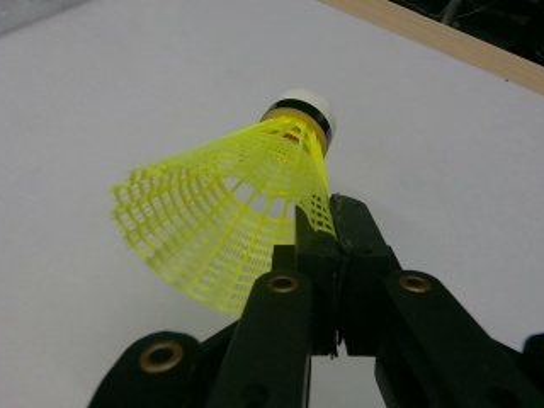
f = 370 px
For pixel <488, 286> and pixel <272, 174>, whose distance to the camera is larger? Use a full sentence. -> In terms of distance to the camera, between pixel <488, 286> and pixel <272, 174> the larger belongs to pixel <488, 286>.
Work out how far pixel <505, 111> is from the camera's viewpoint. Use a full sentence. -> Judging by eye, pixel <505, 111> is 10.3 inches from the camera.
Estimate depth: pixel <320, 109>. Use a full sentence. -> Relative to the camera, pixel <320, 109> sits at a depth of 5.3 inches.
